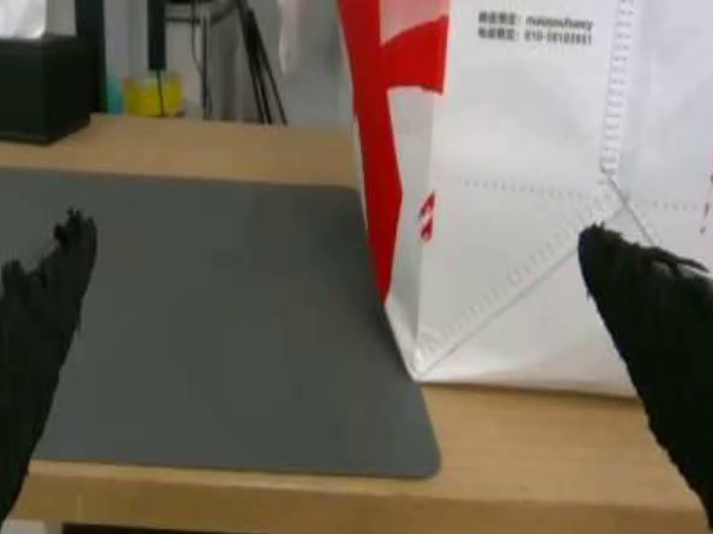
[INFO] true distance the surface at column 53, row 28 to the surface at column 696, row 193: 102.2 cm
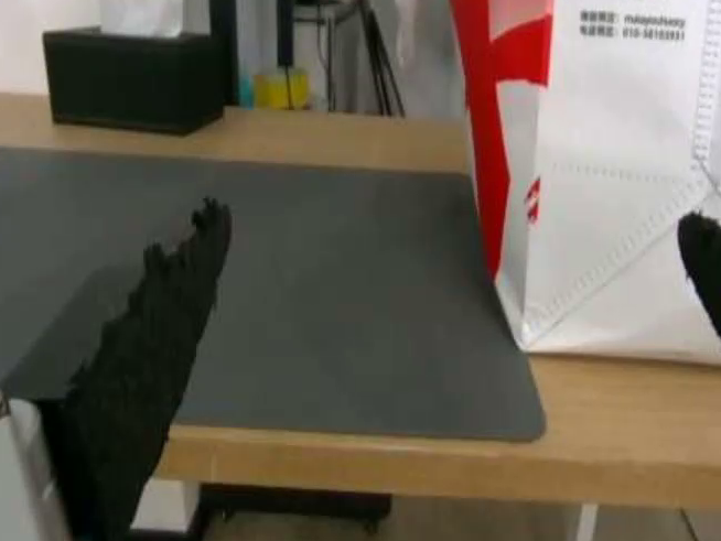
[INFO] true distance the surface at column 368, row 433 to the surface at column 516, row 32: 20.2 cm
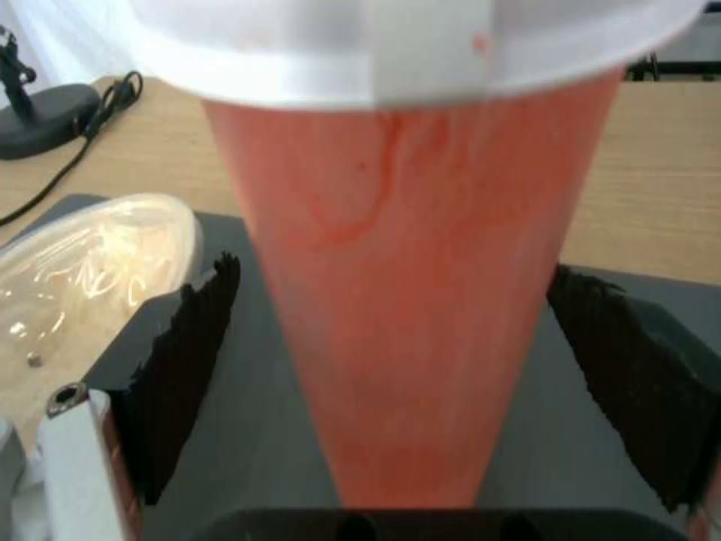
[INFO] true distance the surface at column 622, row 391 to the surface at column 231, row 396: 20.1 cm
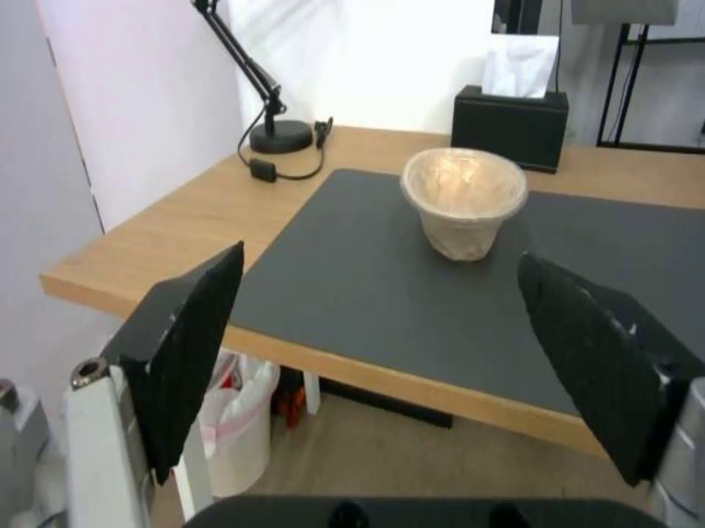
[INFO] true distance the surface at column 438, row 342 to the surface at column 648, row 411: 27.6 cm
